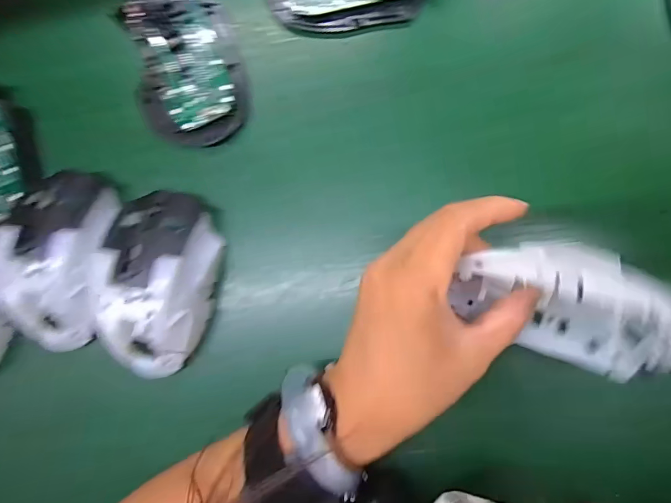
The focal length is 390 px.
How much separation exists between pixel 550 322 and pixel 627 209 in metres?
0.13

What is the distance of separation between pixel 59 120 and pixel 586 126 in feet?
1.26

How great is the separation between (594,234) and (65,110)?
403mm

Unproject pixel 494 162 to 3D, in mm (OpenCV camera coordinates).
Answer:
(123, -68, 292)

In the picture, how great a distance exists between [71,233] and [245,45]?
0.528 ft

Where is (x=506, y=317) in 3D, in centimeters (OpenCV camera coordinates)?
(8.3, 3.2, 18.2)

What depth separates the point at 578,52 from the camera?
0.25 meters

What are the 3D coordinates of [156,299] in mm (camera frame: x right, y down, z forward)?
(-102, 28, 235)

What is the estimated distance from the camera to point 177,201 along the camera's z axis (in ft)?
0.85

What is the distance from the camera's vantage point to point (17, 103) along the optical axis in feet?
1.02

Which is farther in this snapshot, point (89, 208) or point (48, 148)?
point (48, 148)

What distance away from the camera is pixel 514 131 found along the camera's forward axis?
28.5cm

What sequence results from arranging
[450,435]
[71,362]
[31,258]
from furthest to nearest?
[71,362] > [31,258] > [450,435]

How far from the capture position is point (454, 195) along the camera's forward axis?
297 millimetres

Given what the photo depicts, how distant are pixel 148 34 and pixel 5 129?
124mm

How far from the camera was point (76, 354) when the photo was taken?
371 millimetres

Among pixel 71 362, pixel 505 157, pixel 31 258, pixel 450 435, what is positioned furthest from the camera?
pixel 71 362

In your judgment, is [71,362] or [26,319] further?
[71,362]

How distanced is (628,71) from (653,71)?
1.3cm

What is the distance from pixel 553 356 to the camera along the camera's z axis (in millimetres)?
195

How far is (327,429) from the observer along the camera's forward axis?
0.18 meters

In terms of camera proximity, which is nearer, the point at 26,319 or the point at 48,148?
the point at 26,319

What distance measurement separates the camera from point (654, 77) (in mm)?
237
